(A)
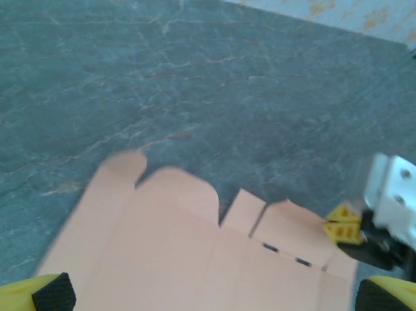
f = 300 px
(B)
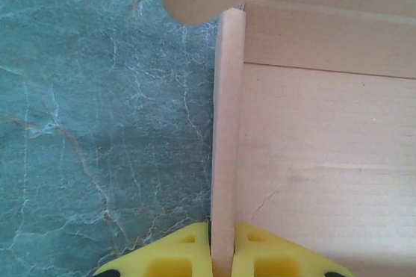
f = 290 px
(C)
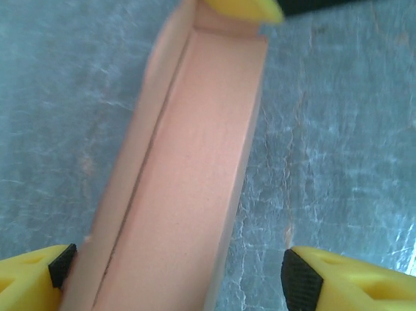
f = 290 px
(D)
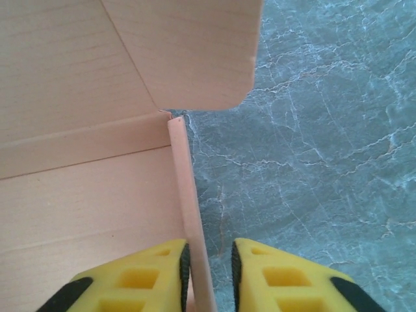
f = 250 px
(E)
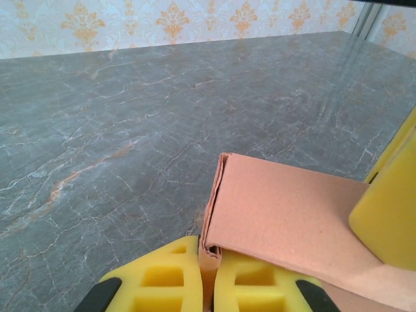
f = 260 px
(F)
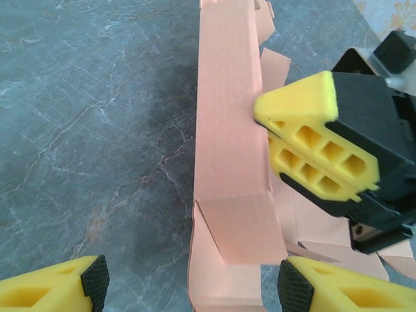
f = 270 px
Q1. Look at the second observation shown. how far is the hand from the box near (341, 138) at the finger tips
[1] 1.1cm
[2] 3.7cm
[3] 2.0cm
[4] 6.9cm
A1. 4

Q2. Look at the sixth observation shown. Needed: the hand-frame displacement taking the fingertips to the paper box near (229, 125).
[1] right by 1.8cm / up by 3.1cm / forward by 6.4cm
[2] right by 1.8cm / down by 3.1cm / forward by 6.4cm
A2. 1

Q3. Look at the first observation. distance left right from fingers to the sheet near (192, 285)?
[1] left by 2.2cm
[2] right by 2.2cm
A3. 1

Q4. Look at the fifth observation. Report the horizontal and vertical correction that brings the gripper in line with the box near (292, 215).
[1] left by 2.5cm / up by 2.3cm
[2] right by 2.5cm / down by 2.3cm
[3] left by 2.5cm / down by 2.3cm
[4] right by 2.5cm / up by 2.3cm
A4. 4

